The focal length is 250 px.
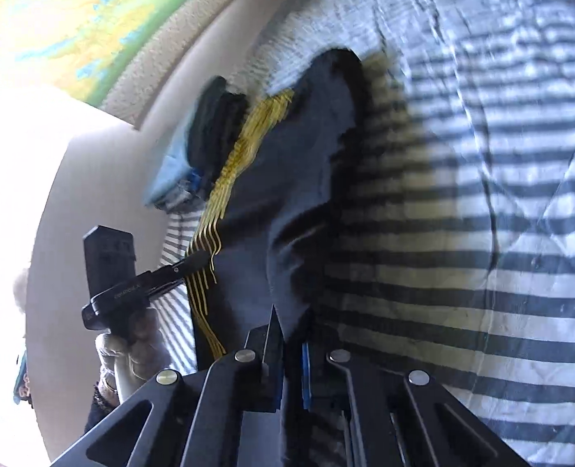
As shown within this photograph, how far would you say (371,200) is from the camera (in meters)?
0.180

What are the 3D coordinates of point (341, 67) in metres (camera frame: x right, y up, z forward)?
(0.052, 0.163, 0.206)

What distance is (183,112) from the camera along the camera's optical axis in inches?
27.37

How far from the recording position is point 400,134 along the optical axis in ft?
0.570

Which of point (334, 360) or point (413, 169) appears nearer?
point (334, 360)

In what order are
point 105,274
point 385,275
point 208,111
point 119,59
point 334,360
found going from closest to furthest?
point 334,360 → point 385,275 → point 105,274 → point 208,111 → point 119,59

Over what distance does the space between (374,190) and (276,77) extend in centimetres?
37.1

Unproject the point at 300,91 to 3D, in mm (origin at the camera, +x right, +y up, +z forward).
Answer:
(14, 159, 252)

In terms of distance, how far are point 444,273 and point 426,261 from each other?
0.047 feet

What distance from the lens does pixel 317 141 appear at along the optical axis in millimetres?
212

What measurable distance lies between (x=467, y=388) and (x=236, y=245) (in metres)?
0.221

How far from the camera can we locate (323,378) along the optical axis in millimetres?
74

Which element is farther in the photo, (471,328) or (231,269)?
(231,269)

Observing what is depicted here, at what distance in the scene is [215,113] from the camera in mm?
454

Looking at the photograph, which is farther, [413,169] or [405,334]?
[413,169]

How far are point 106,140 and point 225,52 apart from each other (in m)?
0.542

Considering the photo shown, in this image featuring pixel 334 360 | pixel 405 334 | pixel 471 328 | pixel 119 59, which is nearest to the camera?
pixel 334 360

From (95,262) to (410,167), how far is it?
328 mm

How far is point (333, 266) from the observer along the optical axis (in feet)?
0.626

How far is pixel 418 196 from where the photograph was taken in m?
0.151

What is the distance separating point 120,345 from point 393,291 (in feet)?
0.977

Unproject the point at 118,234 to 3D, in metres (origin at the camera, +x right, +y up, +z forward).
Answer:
(-0.229, 0.001, 0.289)

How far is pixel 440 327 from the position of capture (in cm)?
11.4
